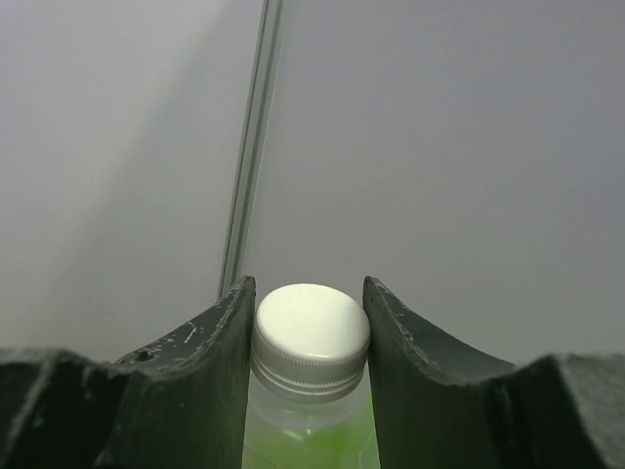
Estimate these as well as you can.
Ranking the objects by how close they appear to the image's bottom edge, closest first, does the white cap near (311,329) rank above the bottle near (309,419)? no
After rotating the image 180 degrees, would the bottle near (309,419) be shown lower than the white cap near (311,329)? no
